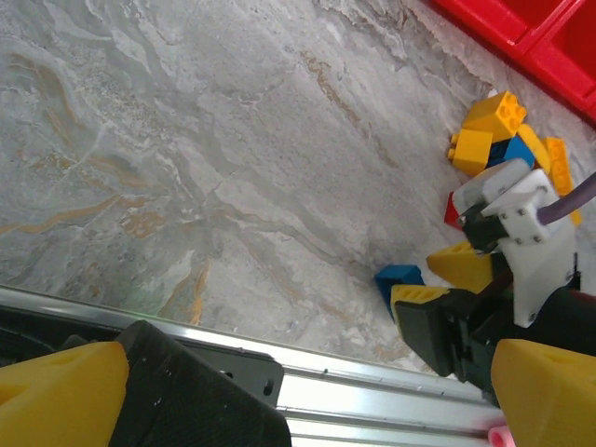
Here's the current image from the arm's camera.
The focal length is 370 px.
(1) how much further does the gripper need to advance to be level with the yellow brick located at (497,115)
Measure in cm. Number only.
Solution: 27.3
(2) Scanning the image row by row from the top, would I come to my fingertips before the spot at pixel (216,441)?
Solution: Yes.
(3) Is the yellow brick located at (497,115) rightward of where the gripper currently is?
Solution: Yes.
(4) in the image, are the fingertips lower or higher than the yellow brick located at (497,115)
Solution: Lower.
